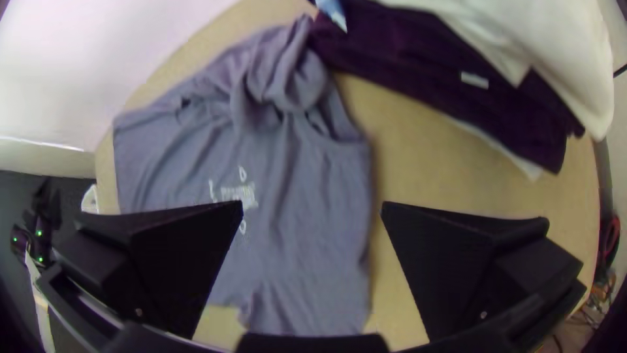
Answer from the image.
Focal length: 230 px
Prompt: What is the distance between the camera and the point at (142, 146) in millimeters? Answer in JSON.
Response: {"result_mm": 386}

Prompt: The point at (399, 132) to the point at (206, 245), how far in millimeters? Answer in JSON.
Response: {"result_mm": 215}

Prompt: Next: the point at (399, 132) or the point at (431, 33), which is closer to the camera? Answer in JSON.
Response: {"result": "point at (431, 33)"}

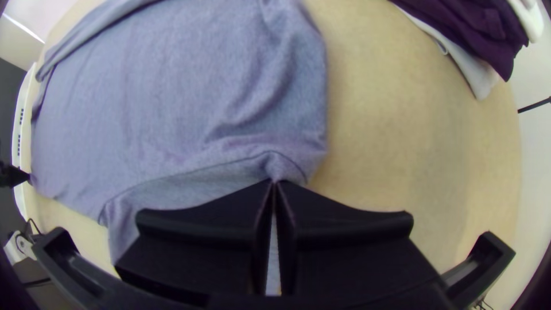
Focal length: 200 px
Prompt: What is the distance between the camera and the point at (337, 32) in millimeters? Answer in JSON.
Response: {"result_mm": 156}

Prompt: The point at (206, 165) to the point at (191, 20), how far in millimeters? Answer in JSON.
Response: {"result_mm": 147}

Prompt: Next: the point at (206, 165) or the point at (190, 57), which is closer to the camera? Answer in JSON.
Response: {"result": "point at (206, 165)"}

